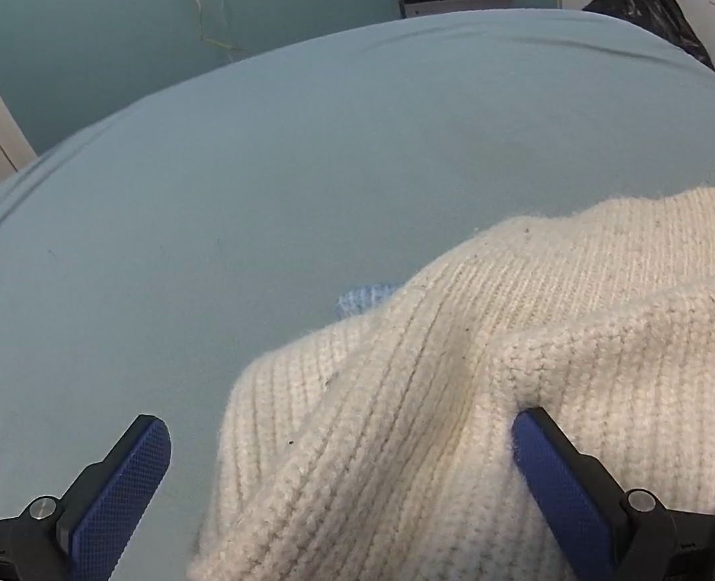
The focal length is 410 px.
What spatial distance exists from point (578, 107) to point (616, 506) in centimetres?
45.2

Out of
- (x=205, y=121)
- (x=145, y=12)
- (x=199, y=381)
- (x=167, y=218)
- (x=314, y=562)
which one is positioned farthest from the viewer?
(x=145, y=12)

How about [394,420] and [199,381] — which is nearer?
[394,420]

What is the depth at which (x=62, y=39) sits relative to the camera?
981 millimetres

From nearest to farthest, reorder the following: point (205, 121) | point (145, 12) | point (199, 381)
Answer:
point (199, 381) → point (205, 121) → point (145, 12)

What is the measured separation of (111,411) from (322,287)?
6.84 inches

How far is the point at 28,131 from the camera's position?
1179 millimetres

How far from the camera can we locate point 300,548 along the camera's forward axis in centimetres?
9.7

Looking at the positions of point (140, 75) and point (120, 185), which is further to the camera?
point (140, 75)

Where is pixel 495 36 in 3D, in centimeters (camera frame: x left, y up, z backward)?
(-22.0, 39.5, -52.8)

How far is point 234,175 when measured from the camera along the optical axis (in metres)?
0.382

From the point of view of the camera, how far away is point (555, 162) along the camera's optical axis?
33.1 centimetres

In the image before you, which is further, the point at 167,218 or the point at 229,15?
the point at 229,15

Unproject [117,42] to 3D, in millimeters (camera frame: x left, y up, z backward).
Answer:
(838, 882, -1072)

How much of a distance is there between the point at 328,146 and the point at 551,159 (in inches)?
8.38

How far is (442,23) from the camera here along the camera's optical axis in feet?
1.918

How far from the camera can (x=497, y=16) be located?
59.1 centimetres

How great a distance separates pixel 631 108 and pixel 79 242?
656 mm

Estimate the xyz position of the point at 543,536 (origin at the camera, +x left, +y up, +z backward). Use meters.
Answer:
(-0.053, -0.069, -0.092)

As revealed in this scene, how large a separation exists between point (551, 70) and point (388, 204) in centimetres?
34.6

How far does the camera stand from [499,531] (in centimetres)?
9.8

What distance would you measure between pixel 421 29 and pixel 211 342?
23.53 inches

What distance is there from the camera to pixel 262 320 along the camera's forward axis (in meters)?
0.266
